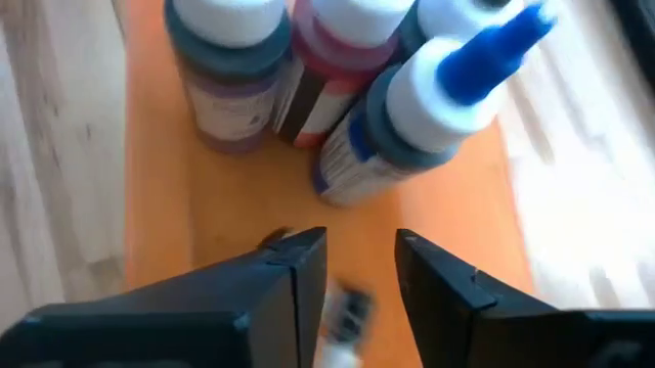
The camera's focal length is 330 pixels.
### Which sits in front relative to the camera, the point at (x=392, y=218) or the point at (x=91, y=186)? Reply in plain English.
Comparing the point at (x=392, y=218) and the point at (x=91, y=186), the smaller distance from the camera belongs to the point at (x=91, y=186).

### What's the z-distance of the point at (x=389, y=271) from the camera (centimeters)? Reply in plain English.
The point at (x=389, y=271) lies at roughly 17.3 cm from the camera.

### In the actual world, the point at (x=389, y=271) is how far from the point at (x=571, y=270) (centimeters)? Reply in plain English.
The segment joining the point at (x=389, y=271) and the point at (x=571, y=270) has a length of 12.7 cm.

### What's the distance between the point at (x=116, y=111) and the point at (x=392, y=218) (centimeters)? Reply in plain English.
The estimated distance from the point at (x=392, y=218) to the point at (x=116, y=111) is 14.5 cm.

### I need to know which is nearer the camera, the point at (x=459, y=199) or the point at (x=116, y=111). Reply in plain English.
Between the point at (x=116, y=111) and the point at (x=459, y=199), the nearer to the camera turns out to be the point at (x=116, y=111).

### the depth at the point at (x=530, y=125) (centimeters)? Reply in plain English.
The depth of the point at (x=530, y=125) is 22.5 cm.

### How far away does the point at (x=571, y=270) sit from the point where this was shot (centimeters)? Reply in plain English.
The point at (x=571, y=270) is at a depth of 20.8 cm.

